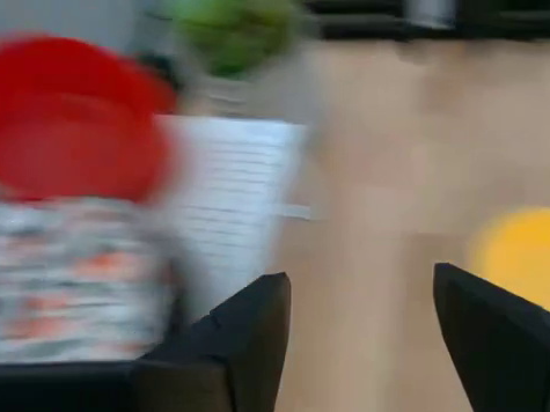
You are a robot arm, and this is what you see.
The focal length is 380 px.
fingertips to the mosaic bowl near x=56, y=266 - 18 cm.
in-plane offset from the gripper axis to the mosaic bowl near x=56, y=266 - Left 15 cm, down 4 cm.
